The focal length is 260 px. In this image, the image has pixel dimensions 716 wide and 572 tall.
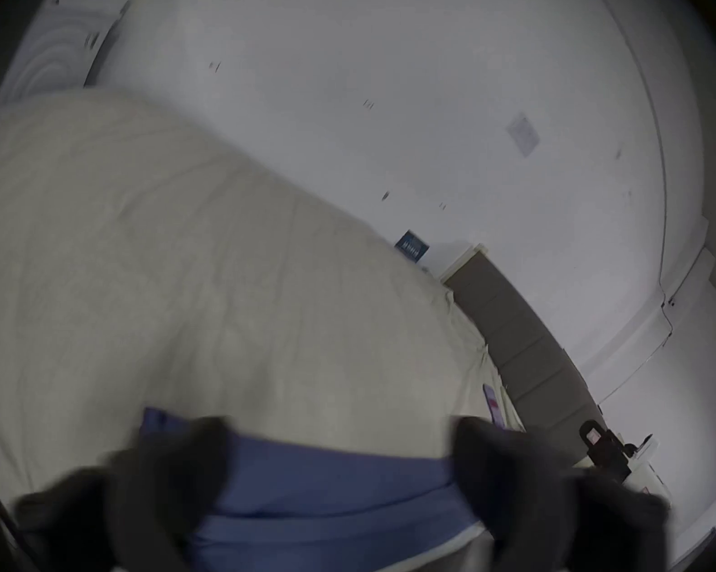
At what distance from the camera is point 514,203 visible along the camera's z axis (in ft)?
4.21

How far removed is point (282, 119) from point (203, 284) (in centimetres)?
89.9

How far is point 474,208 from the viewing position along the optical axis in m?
1.28

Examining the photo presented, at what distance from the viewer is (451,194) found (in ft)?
3.98

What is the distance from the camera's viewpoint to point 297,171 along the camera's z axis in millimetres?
1039

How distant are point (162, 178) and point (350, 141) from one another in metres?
0.81

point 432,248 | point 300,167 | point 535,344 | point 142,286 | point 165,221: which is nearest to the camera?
point 142,286

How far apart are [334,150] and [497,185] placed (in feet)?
2.88

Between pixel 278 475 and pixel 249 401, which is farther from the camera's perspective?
pixel 249 401

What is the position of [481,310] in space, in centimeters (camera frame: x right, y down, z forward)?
(58.1, 10.9, 111.8)

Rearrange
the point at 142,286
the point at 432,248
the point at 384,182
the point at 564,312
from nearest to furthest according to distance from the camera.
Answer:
the point at 142,286
the point at 384,182
the point at 432,248
the point at 564,312

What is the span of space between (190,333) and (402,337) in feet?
1.58

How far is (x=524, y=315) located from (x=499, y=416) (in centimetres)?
45.0

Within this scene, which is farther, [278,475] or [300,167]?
[300,167]

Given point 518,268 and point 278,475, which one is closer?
point 278,475

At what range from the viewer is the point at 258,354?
0.31 metres

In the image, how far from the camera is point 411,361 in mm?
567

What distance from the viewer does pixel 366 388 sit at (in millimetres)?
405

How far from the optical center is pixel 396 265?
1.03 metres

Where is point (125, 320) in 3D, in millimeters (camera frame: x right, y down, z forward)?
(-251, 33, 200)

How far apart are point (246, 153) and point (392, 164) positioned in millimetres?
645

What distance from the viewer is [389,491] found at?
0.887 ft

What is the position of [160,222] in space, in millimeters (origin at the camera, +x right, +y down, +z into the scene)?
(-312, -107, 322)
